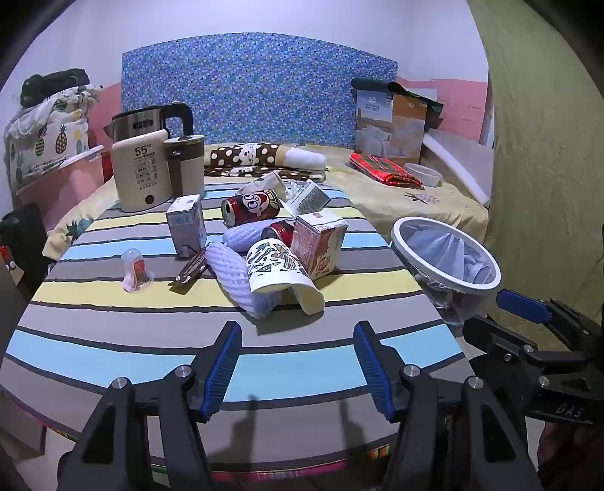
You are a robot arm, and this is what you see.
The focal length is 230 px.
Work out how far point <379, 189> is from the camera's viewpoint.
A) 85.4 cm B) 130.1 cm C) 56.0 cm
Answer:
A
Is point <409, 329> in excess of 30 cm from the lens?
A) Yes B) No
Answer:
B
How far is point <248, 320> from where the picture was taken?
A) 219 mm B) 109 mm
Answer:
A
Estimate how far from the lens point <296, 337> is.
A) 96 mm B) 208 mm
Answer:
B
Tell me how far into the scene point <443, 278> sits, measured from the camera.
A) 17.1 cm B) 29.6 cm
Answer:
B
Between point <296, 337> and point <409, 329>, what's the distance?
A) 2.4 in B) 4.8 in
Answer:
B
